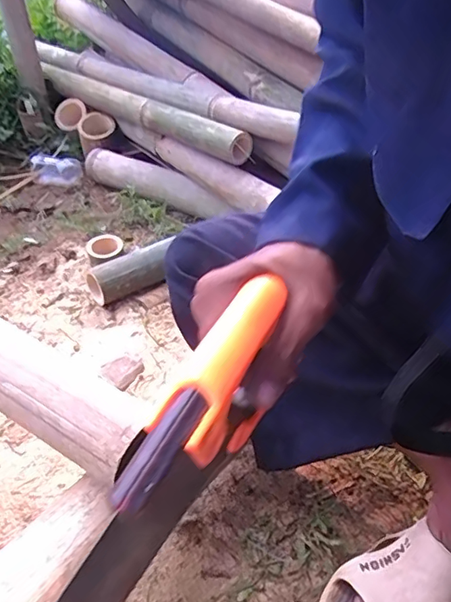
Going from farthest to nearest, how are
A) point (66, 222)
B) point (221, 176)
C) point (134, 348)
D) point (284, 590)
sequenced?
point (66, 222), point (221, 176), point (134, 348), point (284, 590)

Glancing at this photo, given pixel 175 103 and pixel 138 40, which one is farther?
pixel 138 40

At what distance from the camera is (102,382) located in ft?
2.223

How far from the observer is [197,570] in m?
0.508

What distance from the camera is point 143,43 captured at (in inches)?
42.79

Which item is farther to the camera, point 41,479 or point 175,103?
point 175,103

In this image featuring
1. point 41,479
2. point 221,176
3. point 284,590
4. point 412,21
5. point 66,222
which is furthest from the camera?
point 66,222

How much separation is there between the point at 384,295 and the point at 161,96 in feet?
2.338

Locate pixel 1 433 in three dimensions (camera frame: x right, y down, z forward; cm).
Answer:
(-27.9, 16.4, 63.1)

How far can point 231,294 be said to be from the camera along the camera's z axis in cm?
29.2

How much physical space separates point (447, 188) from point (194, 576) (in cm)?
43.3

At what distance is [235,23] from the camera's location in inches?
39.00

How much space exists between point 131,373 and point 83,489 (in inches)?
11.09

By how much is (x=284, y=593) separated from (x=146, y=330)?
389 millimetres

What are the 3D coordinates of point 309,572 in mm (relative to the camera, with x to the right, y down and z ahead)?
(86, 278, 519)

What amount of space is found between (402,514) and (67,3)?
1307mm

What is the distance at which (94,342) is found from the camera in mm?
755

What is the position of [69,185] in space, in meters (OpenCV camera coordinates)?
(-0.328, -0.243, 1.081)

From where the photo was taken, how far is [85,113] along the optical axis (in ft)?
3.641

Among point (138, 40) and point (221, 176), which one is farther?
point (138, 40)

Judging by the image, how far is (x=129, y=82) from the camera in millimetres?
1042

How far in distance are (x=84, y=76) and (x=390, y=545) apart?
1.049 metres

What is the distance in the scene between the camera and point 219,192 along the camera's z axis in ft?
2.961
